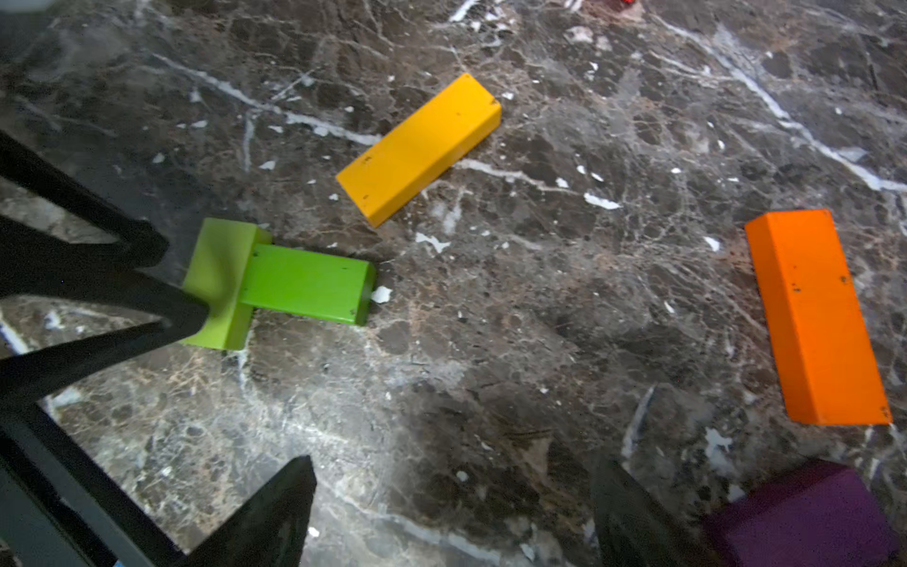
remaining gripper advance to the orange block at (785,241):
79 millimetres
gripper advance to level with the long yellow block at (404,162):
111 millimetres
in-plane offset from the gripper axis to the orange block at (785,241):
154 millimetres to the right / 42 millimetres up
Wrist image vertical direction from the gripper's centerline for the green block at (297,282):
Up
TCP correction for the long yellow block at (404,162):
24 millimetres to the left / 70 millimetres up
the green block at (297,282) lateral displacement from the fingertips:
75 millimetres to the left
